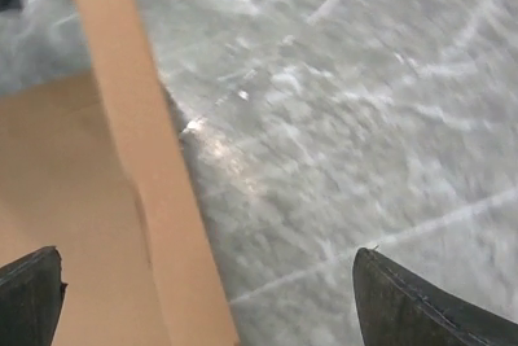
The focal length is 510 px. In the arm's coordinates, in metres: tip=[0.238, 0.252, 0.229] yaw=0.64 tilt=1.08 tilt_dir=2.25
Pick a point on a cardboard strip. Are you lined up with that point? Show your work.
Cardboard strip: pixel (187, 281)
Where the gripper would land, going straight down: (244, 285)
Offset right in the picture: about -0.020 m
Offset up in the picture: about -0.003 m
Picture right, in the arm's axes = (cos(yaw), sin(yaw)) = (cos(0.64), sin(0.64)) = (0.802, 0.597)
Picture up, in the arm's axes = (-sin(yaw), cos(yaw)) = (-0.597, 0.802)
Move = offset right * picture right + offset up * picture up = -0.020 * (0.802, 0.597) + (-0.003) * (-0.597, 0.802) = (-0.014, -0.014) m
New position = tip + move = (0.238, 0.252) + (-0.014, -0.014) = (0.224, 0.238) m
Distance to move = sqrt((-0.014)^2 + (-0.014)^2) = 0.01980 m
Lined up (within 0.02 m)? 0.01980 < 0.02, so yes
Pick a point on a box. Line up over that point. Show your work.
Box: pixel (69, 162)
Where the gripper would land, going straight down: (244, 285)
Offset right in the picture: about -0.133 m
Offset up in the picture: about 0.093 m
Picture right, in the arm's axes = (cos(yaw), sin(yaw)) = (cos(0.64), sin(0.64)) = (0.802, 0.597)
Picture up, in the arm's axes = (-sin(yaw), cos(yaw)) = (-0.597, 0.802)
Move = offset right * picture right + offset up * picture up = -0.133 * (0.802, 0.597) + 0.093 * (-0.597, 0.802) = (-0.162, -0.005) m
New position = tip + move = (0.238, 0.252) + (-0.162, -0.005) = (0.076, 0.247) m
Distance to move = sqrt((-0.162)^2 + (-0.005)^2) = 0.162 m
Already lined up (within 0.02 m)? 0.162 >= 0.02, so no
